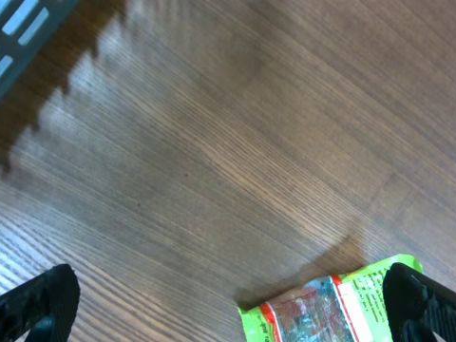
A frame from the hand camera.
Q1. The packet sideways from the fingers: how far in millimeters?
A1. right 88

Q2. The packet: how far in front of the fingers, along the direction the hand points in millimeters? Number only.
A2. 118

